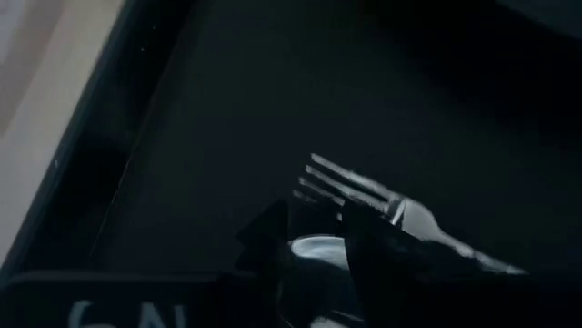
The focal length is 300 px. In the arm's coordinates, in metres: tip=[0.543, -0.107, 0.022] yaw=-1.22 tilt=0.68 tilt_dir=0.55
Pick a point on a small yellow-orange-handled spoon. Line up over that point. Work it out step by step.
Small yellow-orange-handled spoon: at (317, 248)
Where the gripper would land: (322, 221)
Gap right in the picture ≈ -0.002 m
Gap up in the picture ≈ -0.010 m
Picture right, in the arm's axes = (cos(yaw), sin(yaw)) = (cos(-1.22), sin(-1.22)) = (0.344, -0.939)
Picture up, in the arm's axes = (-sin(yaw), cos(yaw)) = (0.939, 0.344)
Move = gap right × picture right + gap up × picture up = -0.002 × (0.344, -0.939) + (-0.010) × (0.939, 0.344) = (-0.010, -0.002) m
New position = tip + move = (0.543, -0.107) + (-0.010, -0.002) = (0.533, -0.109) m
Distance to move = √((-0.010)² + (-0.002)²) = 0.010 m
Lined up before the move (within 0.02 m)? 0.010 < 0.02, so yes
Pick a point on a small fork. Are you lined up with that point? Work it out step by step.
Small fork: at (350, 189)
Where the gripper would land: (322, 221)
Gap right in the picture ≈ 0.012 m
Gap up in the picture ≈ 0.013 m
Picture right, in the arm's axes = (cos(yaw), sin(yaw)) = (cos(-1.22), sin(-1.22)) = (0.344, -0.939)
Picture up, in the arm's axes = (-sin(yaw), cos(yaw)) = (0.939, 0.344)
Move = gap right × picture right + gap up × picture up = 0.012 × (0.344, -0.939) + 0.013 × (0.939, 0.344) = (0.016, -0.007) m
New position = tip + move = (0.543, -0.107) + (0.016, -0.007) = (0.559, -0.114) m
Distance to move = √(0.016² + (-0.007)²) = 0.017 m
Lined up (within 0.02 m)? 0.017 < 0.02, so yes
